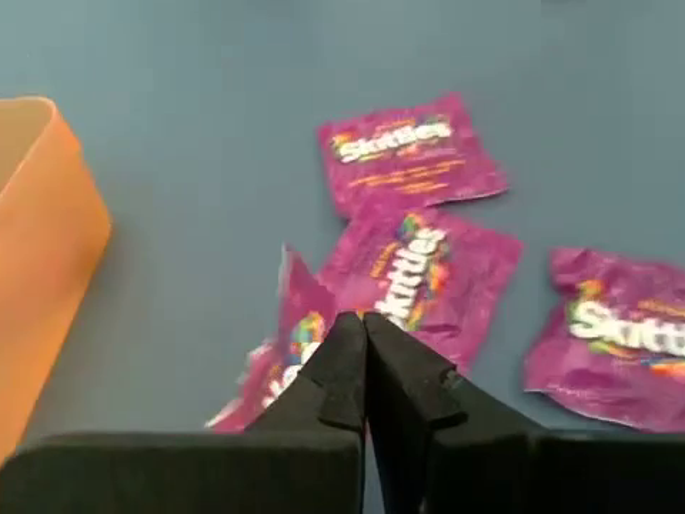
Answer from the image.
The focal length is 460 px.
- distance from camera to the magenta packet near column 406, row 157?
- Somewhere near 0.235 m.
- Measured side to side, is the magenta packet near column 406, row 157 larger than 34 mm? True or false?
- True.
